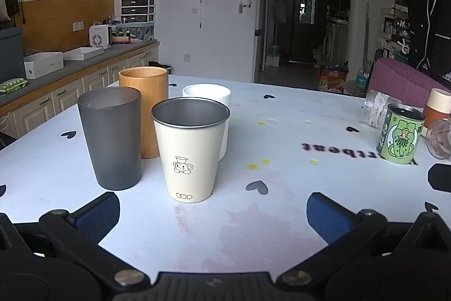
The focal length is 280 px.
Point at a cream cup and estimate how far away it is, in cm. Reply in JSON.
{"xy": [189, 149], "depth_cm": 27.7}
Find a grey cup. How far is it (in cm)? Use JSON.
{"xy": [110, 136], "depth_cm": 29.4}
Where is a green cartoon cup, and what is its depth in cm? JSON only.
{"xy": [400, 134], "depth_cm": 38.4}
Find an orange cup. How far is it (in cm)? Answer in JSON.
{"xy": [438, 106], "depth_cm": 45.7}
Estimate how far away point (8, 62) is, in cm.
135.4
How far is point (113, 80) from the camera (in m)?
2.292
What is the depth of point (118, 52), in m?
2.317
